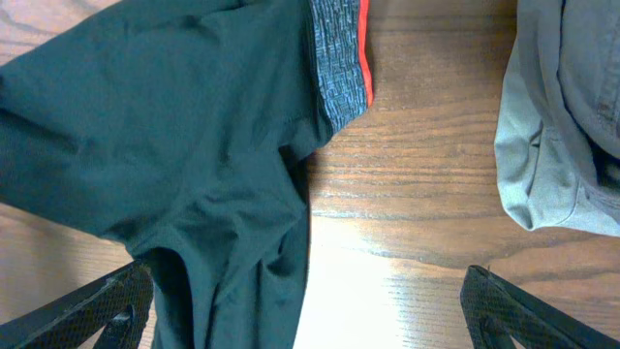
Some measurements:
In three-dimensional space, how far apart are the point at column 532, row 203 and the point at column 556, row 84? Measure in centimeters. It's about 7.2 centimeters.
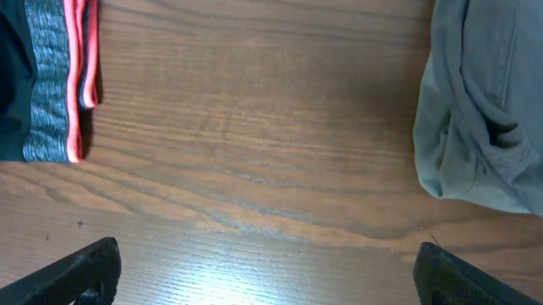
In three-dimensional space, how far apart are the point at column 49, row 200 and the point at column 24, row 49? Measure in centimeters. It's about 15.8 centimeters.
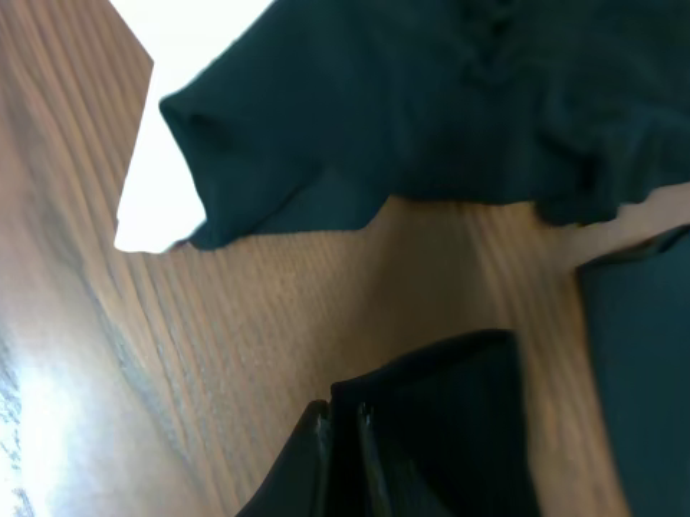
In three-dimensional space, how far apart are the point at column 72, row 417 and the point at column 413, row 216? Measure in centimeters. It's about 19.6 centimeters.
